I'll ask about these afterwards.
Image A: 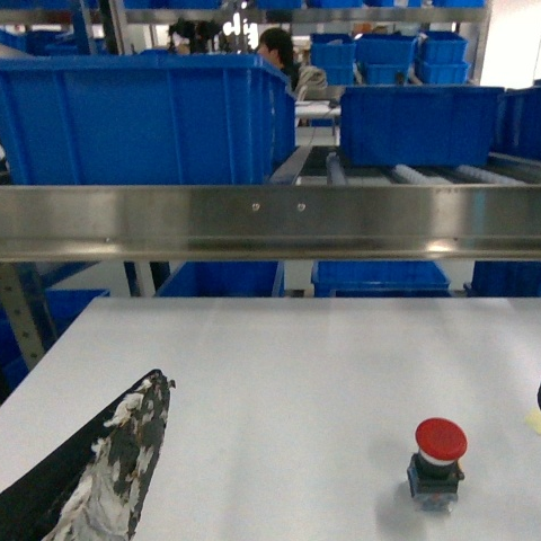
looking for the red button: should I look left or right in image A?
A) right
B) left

A) right

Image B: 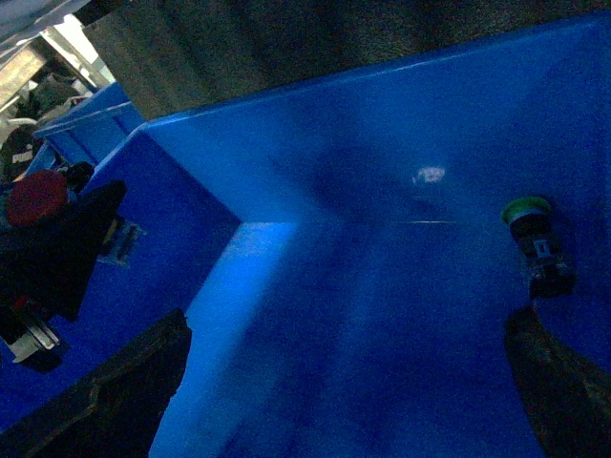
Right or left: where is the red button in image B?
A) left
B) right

A) left

